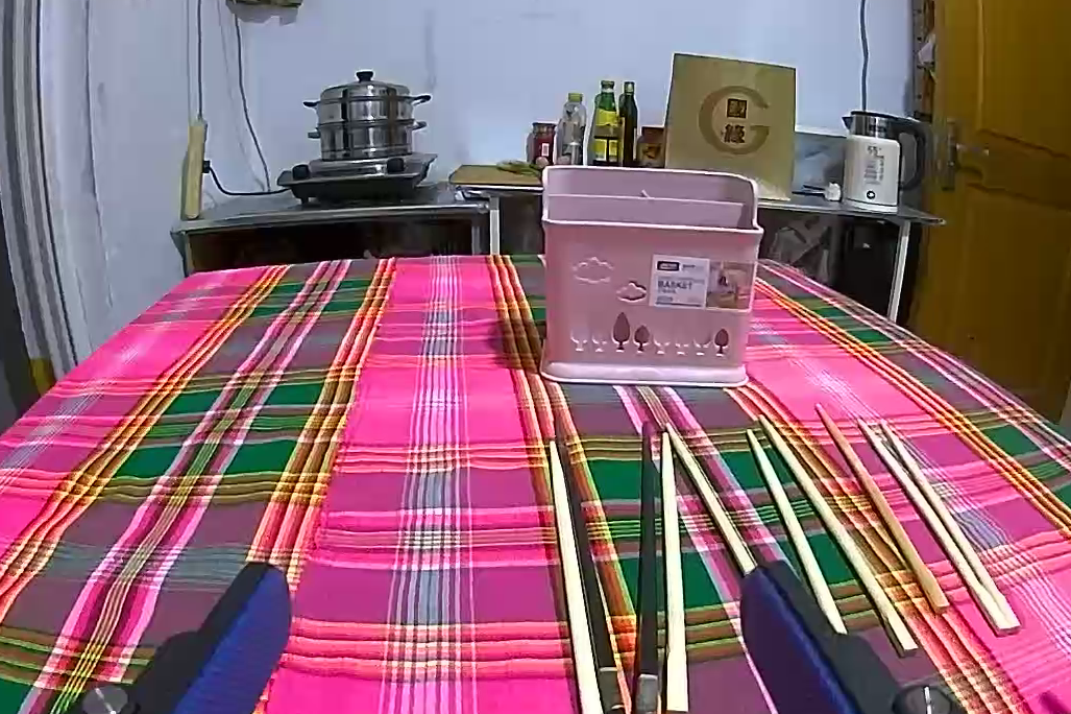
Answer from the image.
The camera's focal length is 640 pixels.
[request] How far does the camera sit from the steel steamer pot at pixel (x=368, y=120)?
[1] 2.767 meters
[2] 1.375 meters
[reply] [2] 1.375 meters
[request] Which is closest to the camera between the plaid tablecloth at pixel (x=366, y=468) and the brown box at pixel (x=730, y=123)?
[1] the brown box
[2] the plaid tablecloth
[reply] [2] the plaid tablecloth
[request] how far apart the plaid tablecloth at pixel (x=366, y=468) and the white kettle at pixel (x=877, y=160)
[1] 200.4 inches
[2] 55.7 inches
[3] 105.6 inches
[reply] [2] 55.7 inches
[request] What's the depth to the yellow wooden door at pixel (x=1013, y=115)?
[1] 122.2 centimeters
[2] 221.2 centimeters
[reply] [1] 122.2 centimeters
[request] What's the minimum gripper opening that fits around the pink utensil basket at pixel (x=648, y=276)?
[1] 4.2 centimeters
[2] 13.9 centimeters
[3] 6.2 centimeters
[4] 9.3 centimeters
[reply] [2] 13.9 centimeters
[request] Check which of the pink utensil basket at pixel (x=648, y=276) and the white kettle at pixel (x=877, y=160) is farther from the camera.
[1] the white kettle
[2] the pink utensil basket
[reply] [1] the white kettle
